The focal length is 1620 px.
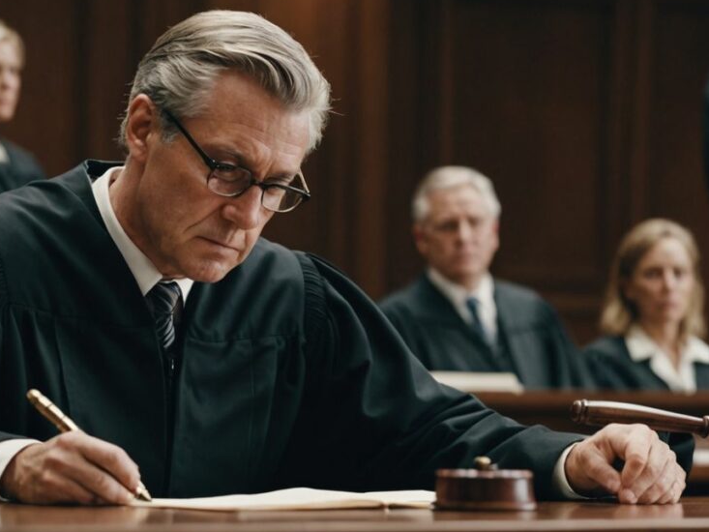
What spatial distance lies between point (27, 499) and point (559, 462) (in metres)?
0.88

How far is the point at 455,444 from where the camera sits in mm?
2795

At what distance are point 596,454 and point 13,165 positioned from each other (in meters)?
4.79

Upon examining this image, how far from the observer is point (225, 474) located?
111 inches

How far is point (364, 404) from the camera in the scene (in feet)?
9.51

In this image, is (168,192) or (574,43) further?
(574,43)

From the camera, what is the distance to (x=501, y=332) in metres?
6.82

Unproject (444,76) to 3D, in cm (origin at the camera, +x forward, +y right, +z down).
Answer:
(896, 50, -105)

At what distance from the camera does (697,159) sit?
9455mm

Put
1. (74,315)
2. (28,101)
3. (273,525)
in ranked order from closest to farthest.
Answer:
(273,525), (74,315), (28,101)

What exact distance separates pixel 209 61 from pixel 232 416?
0.63 m

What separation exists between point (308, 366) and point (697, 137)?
684cm

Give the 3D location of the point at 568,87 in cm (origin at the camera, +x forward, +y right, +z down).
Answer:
(924, 122, -102)

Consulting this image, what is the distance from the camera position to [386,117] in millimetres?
8647

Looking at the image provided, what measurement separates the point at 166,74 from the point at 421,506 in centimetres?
94

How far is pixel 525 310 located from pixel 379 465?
4.06 m

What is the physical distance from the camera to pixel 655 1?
9.30m

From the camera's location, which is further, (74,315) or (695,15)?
(695,15)

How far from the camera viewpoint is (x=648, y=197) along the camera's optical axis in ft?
30.6

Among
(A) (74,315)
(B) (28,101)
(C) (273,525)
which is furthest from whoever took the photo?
(B) (28,101)

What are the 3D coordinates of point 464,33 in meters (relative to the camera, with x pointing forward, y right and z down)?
(9.06, 0.62, -1.30)

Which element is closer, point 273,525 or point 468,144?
point 273,525

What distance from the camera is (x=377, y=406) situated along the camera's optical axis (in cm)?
290
